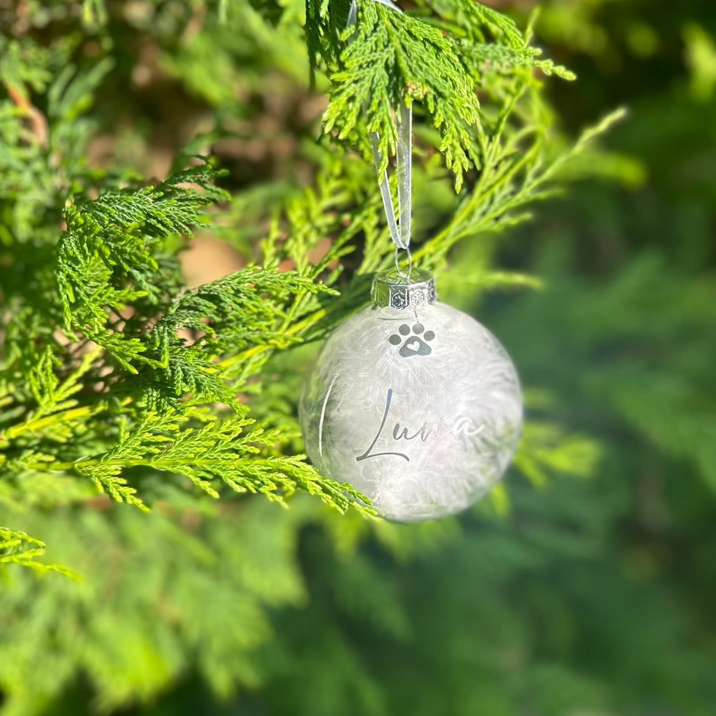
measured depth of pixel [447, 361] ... 31 centimeters.
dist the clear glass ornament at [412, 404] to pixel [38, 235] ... 17 centimeters.
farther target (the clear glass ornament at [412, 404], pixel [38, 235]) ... Pixel [38, 235].
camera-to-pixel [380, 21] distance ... 29 centimeters.
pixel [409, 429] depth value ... 31 centimeters.
